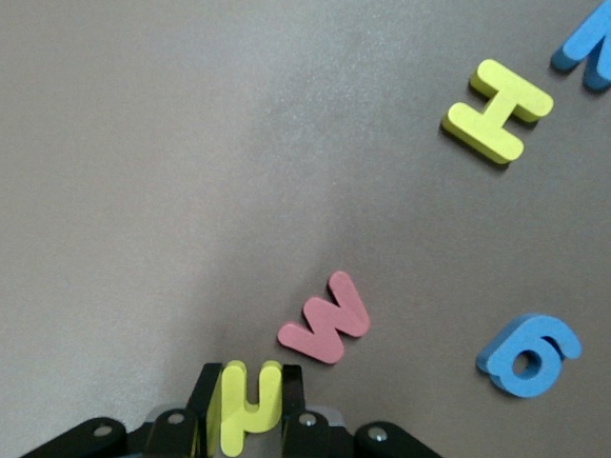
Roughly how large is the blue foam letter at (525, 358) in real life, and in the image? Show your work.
Real size ≈ 3.4 cm
Endpoints: (498, 386), (562, 322)
Apparent size = √((562 − 498)² + (386 − 322)²) = 91 px
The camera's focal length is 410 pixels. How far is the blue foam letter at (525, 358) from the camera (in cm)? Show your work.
Distance from the camera = focal length × real size / apparent size = 410 × 3.4 / 91 = 15.3 cm
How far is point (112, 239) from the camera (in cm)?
16.5
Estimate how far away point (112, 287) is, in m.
0.165
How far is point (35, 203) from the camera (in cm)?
16.7
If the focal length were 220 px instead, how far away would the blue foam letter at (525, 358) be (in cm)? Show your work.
Distance from the camera = focal length × real size / apparent size = 220 × 3.4 / 91 = 8.2 cm
